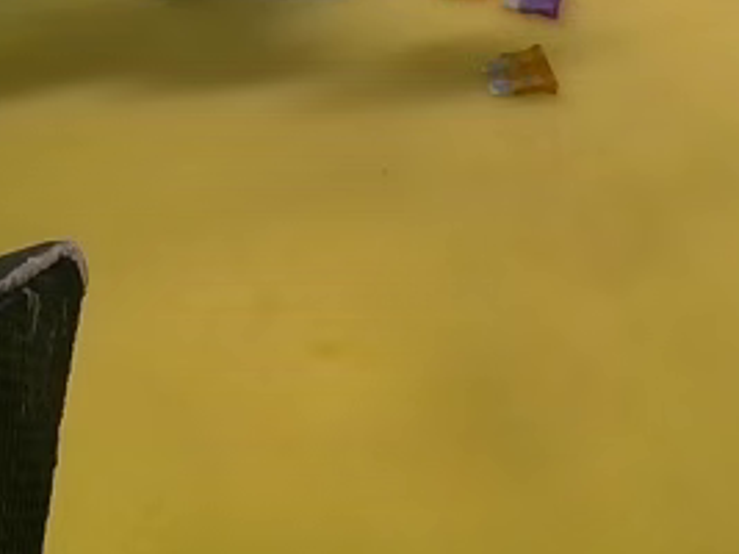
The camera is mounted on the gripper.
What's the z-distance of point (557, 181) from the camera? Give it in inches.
11.8 in.
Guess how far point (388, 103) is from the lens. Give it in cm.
31.4 cm.
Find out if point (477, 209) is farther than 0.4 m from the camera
No.
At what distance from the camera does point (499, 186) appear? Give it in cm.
29.5 cm.
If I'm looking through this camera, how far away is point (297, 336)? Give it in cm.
26.0 cm.
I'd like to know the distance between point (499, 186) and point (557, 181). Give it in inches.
0.7 in.
